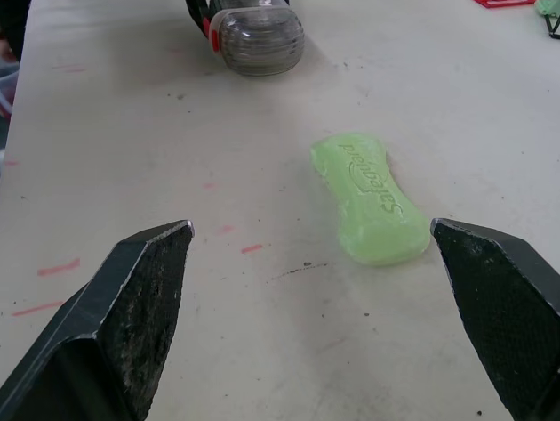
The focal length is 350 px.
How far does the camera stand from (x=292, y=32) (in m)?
0.29

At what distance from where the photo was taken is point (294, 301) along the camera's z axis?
169mm

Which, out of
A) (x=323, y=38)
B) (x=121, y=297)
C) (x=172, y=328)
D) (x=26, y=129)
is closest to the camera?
(x=121, y=297)

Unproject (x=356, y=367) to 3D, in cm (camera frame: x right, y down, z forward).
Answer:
(3.3, 6.8, 14.9)

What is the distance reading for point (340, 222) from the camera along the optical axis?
0.633ft

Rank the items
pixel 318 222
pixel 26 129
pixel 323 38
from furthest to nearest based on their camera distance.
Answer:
1. pixel 323 38
2. pixel 26 129
3. pixel 318 222

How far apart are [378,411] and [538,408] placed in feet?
0.28

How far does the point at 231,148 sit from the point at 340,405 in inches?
6.66

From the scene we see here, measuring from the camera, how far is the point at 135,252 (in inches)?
2.80

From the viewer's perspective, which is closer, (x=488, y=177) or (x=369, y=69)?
(x=488, y=177)

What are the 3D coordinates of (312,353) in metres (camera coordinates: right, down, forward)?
(0.014, 0.064, 0.153)

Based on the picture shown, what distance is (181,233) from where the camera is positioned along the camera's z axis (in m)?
0.10

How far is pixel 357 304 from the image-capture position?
0.550ft

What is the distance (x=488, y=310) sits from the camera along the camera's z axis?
3.01 inches

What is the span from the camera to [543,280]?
0.06 m

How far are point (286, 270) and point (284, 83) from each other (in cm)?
18.5

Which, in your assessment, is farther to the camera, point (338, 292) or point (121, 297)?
point (338, 292)

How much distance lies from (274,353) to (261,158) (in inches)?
5.02

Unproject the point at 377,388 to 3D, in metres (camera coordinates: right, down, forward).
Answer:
(0.041, 0.074, 0.142)

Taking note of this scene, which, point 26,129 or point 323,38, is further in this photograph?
point 323,38

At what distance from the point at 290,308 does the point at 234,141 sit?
12.9cm

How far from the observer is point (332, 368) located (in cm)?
14.9

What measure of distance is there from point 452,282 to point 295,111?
205mm
